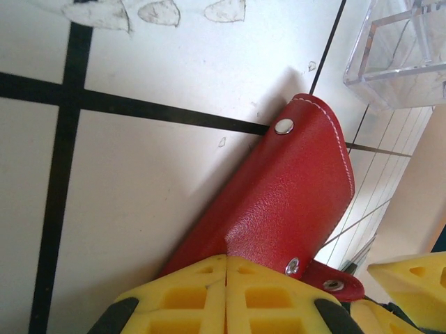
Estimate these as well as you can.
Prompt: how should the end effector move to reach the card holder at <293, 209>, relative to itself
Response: 2.6 centimetres to the right, 1.1 centimetres up and 2.0 centimetres forward.

